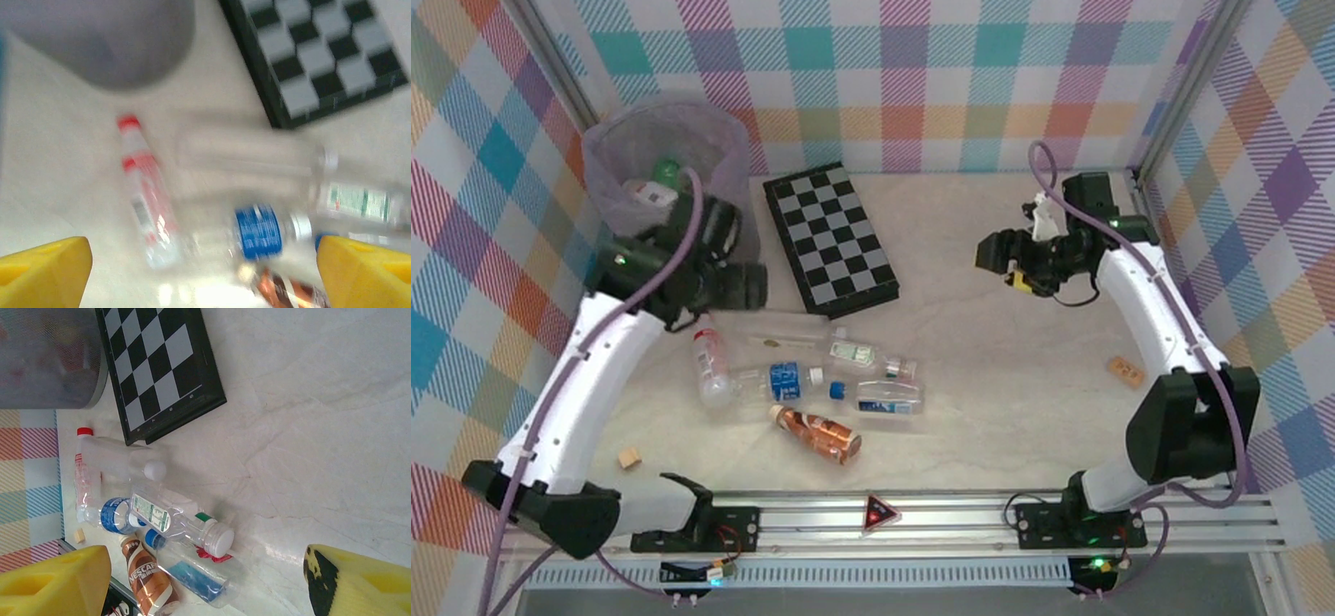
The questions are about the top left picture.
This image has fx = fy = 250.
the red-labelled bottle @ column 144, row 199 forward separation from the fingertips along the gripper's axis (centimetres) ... 19.1
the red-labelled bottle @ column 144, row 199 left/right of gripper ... left
